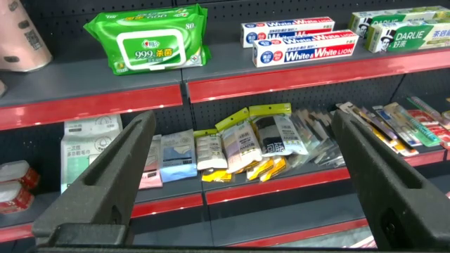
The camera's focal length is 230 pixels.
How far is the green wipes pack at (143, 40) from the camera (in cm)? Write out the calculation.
True span ≈ 18.1 cm
Endpoints: (102, 44), (203, 35)
Apparent span = √((203 − 102)² + (44 − 35)²) = 101 px
Depth = focal length × true span / apparent span = 230 × 18.1 / 101 = 41.2 cm
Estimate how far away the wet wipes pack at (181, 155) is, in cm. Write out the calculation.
True span ≈ 10.6 cm
Endpoints: (162, 157), (194, 154)
Apparent span = √((194 − 162)² + (157 − 154)²) = 32 px
Depth = focal length × true span / apparent span = 230 × 10.6 / 32 = 76.2 cm
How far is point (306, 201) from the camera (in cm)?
104.8
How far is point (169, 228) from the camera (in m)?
1.01
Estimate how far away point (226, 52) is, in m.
0.51
